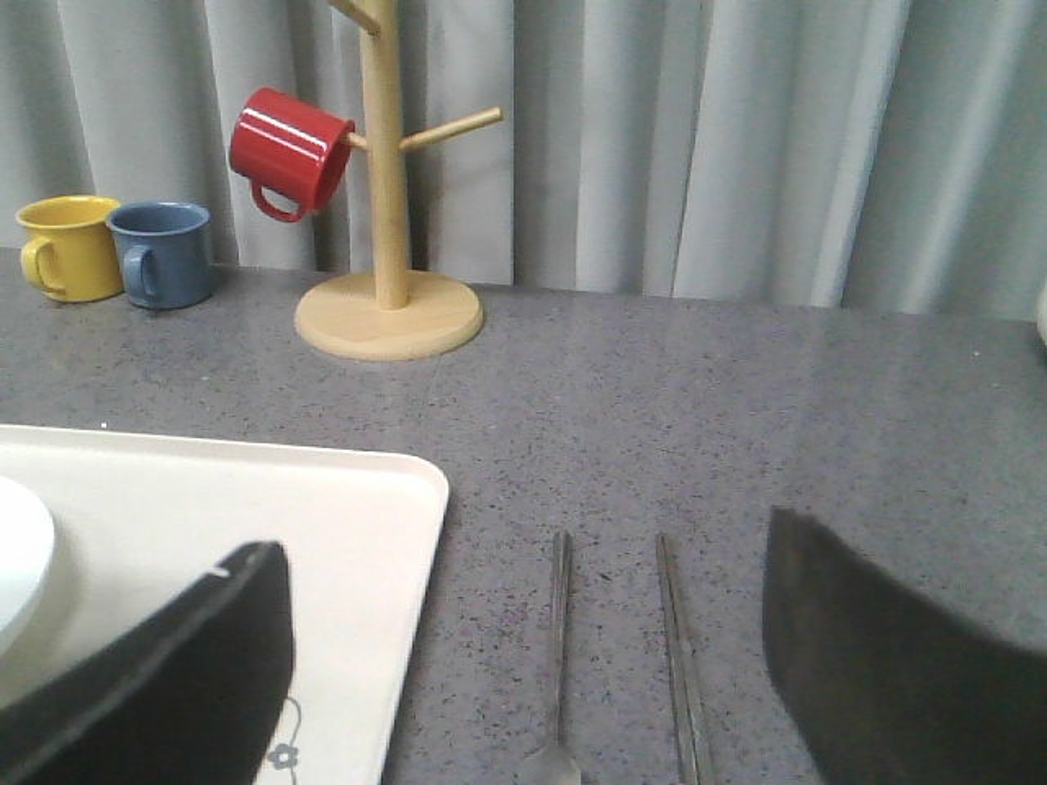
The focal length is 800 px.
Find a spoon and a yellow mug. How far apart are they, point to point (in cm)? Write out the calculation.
Spoon: at (547, 761), depth ≈ 32.2 cm
Yellow mug: at (71, 262), depth ≈ 63.8 cm
Difference across the image ≈ 43.5 cm
Depth difference = 63.8 − 32.2 = 31.6 cm
Distance = √(difference across the image² + depth difference²) = √(43.5² + 31.6²) = 53.8 cm
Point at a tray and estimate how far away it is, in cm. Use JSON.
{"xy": [148, 507], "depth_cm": 43.9}
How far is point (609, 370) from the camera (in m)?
0.60
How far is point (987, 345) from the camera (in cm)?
65.5
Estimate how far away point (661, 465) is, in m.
0.49
